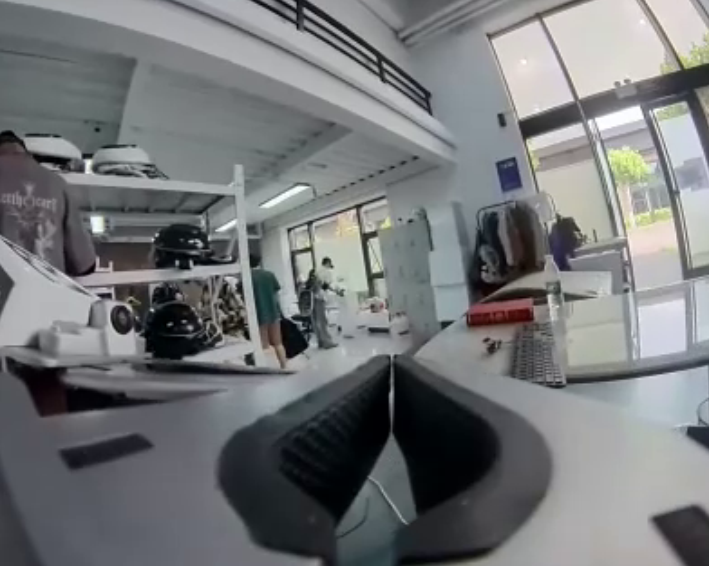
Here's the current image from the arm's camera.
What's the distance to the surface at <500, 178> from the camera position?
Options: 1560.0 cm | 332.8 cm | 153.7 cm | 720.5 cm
332.8 cm
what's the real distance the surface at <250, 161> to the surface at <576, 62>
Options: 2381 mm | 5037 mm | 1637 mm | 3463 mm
5037 mm
